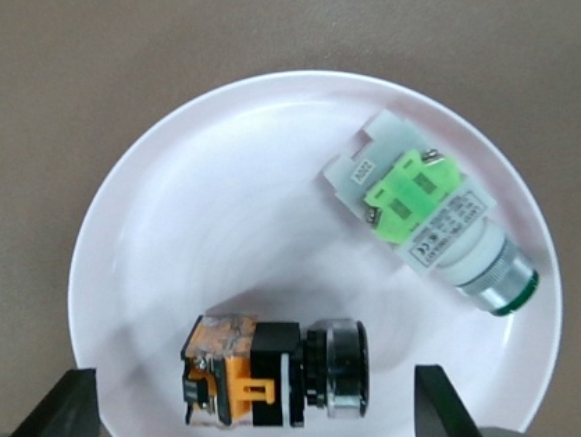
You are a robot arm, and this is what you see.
Q: Fill the blank with right or left so the sentence is correct for the camera view: 'The gripper is not to the ___ of the green switch at 434,213.'
A: Right.
Q: Does nudging the orange switch at 275,372 on its right side, as the camera sees it, move it closer or farther, relative to the green switch at 434,213?
A: Farther.
